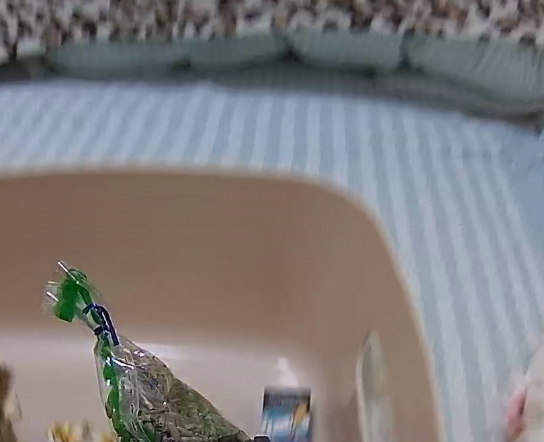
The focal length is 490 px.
For my depth test, please say which of the spot at pixel (x=60, y=17) and the spot at pixel (x=39, y=390) is the farther object. The spot at pixel (x=60, y=17).
Need depth of the spot at pixel (x=268, y=429) from the camera. Around 23 cm.
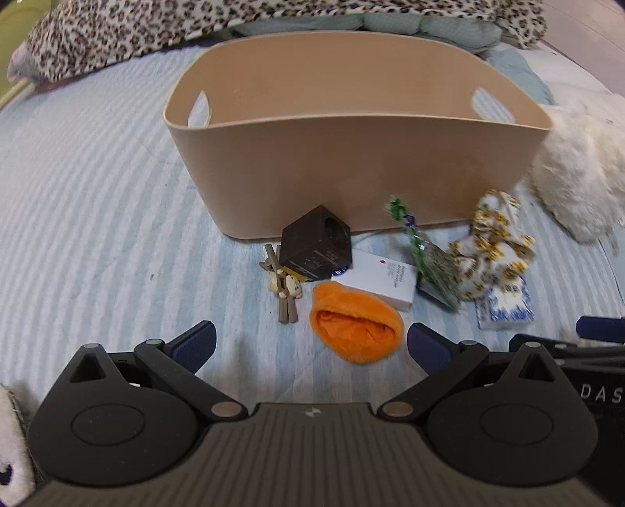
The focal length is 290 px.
Need depth of the spot at pixel (x=131, y=235) from the camera. Around 23 cm.
